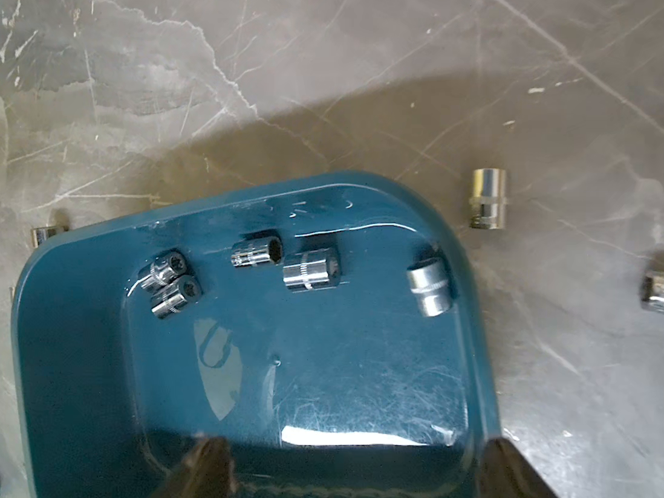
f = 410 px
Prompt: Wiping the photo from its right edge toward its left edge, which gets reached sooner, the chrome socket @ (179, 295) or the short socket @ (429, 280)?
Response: the short socket

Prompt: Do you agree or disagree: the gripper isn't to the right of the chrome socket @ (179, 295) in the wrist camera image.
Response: disagree

